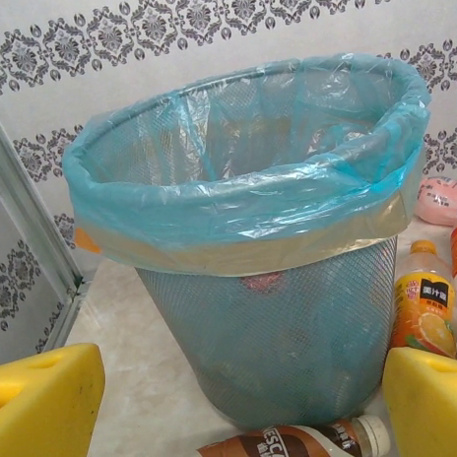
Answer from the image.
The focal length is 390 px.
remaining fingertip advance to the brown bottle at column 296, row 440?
The brown bottle at column 296, row 440 is 13.1 centimeters ahead.
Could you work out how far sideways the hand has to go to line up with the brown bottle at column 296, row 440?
Roughly 4.3 centimeters to the right.
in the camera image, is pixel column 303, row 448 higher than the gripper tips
No.
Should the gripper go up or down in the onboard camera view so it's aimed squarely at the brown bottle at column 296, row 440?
Down, in the camera frame.
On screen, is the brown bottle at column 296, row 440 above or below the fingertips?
The brown bottle at column 296, row 440 appears below the fingertips in the 2D image.
